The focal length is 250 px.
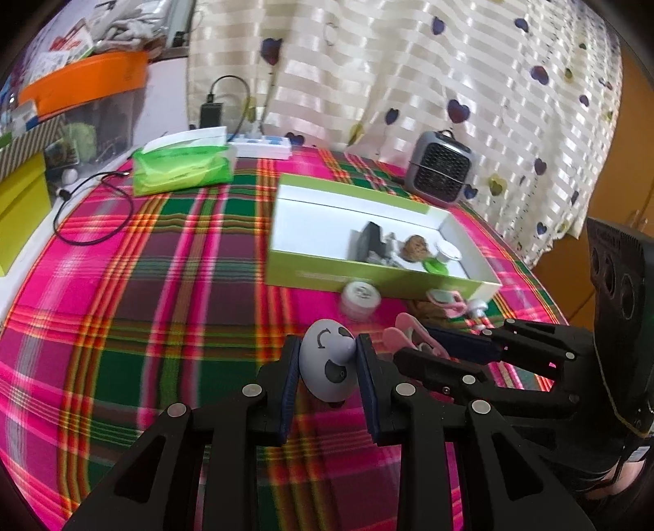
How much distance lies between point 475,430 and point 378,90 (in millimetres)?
573

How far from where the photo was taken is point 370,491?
10.1cm

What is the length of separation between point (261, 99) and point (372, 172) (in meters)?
0.279

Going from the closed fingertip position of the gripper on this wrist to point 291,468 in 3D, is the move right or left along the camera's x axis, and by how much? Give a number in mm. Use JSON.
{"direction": "left", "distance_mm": 19}

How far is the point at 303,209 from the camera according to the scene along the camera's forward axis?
286mm

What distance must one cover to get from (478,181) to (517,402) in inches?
27.73

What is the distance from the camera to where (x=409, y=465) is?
0.048m

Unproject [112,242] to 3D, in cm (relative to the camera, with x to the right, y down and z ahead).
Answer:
(-21.1, -3.4, 17.8)

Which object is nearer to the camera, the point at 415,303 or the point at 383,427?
the point at 383,427

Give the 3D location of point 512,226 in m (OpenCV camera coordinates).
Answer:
(0.748, -0.203, 0.798)

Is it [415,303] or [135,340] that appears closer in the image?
[135,340]

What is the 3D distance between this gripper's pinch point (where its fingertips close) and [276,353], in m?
0.043

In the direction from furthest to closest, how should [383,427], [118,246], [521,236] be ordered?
1. [521,236]
2. [118,246]
3. [383,427]

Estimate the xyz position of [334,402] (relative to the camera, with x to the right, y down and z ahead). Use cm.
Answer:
(0.4, 6.4, 11.7)

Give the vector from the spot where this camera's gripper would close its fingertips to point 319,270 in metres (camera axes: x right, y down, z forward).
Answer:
(-0.005, -0.040, 0.053)

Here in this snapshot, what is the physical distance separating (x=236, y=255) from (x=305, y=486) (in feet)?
0.602

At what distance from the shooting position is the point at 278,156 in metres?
0.402

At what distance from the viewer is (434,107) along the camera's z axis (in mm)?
465

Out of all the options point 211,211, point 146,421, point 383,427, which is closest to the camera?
point 383,427

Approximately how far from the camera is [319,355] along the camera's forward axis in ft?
0.356

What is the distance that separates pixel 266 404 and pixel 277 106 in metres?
0.521

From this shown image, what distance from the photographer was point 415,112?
46.6 cm

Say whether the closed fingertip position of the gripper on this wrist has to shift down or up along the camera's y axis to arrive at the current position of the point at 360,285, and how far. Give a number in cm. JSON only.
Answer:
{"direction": "up", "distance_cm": 2.8}

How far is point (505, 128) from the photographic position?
48.4 cm

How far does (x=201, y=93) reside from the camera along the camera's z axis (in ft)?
1.163

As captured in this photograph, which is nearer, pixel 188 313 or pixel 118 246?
pixel 188 313

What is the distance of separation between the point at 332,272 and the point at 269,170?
25.4cm
